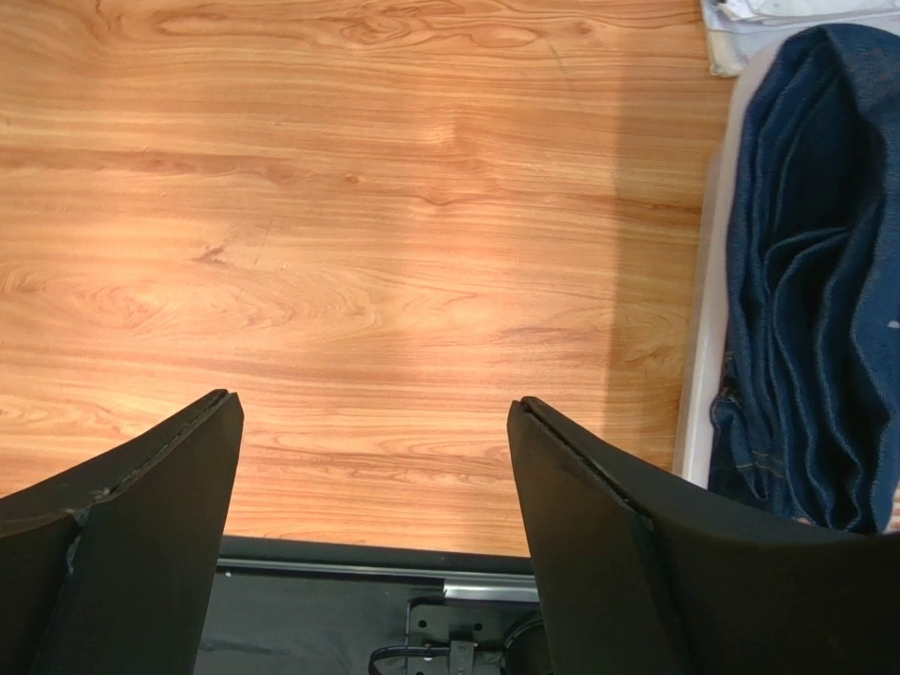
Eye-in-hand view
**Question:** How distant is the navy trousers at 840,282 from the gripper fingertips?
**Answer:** ~22.6 centimetres

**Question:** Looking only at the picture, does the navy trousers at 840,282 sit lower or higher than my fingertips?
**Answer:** higher

